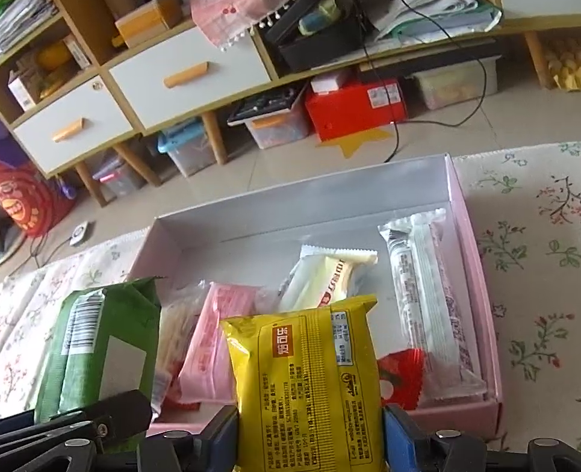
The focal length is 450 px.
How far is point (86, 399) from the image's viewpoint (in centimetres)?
15.9

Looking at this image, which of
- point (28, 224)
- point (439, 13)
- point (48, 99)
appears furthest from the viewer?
point (28, 224)

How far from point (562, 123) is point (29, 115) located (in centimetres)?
136.8

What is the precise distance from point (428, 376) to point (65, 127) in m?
1.222

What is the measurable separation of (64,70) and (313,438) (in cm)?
136.1

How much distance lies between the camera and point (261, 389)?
13.0 cm

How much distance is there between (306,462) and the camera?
113 millimetres

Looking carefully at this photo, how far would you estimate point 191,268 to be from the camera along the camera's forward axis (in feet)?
1.279

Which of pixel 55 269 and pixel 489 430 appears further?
pixel 55 269

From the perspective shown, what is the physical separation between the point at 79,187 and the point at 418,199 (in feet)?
4.314

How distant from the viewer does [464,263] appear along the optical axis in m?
0.263

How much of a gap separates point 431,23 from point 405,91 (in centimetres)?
21.9

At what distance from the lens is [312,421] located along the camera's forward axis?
0.121 metres

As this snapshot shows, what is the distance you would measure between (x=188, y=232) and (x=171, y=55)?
763 millimetres

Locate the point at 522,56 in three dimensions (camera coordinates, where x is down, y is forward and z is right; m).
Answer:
(-0.510, 1.039, 0.612)

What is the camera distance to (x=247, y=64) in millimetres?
1004

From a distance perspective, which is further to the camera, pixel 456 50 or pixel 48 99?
pixel 48 99

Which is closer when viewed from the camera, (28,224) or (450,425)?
(450,425)

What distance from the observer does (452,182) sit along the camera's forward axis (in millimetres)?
309

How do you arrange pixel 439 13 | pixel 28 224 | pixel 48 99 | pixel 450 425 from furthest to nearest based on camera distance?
1. pixel 28 224
2. pixel 48 99
3. pixel 439 13
4. pixel 450 425

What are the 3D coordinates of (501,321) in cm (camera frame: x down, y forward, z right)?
(4.9, 25.0, 12.9)

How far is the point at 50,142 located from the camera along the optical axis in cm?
117.1

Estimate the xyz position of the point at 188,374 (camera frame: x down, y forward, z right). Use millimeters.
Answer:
(85, 267, -65)
